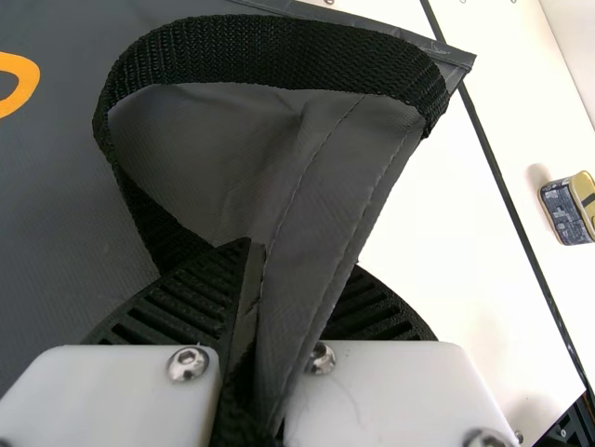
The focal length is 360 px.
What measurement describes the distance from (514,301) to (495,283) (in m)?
0.035

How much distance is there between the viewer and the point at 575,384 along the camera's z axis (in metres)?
0.437

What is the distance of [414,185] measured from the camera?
0.417 metres

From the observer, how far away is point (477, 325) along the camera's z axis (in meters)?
0.406

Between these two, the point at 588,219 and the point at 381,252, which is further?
the point at 588,219

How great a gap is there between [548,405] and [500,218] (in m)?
0.223

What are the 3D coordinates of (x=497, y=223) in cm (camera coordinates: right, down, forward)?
(25.5, 0.8, 45.9)

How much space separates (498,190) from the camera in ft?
1.557

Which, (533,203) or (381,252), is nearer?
(381,252)

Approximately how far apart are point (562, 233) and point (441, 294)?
236 mm

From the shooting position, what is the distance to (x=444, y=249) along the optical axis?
41.4cm

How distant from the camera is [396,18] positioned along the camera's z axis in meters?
0.471

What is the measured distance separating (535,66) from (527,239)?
305 mm

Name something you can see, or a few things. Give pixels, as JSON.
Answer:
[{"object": "bag", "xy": [324, 178]}]

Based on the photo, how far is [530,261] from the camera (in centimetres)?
46.7

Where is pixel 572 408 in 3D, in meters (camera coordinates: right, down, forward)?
(0.312, 0.216, 0.408)

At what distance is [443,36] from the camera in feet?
1.648
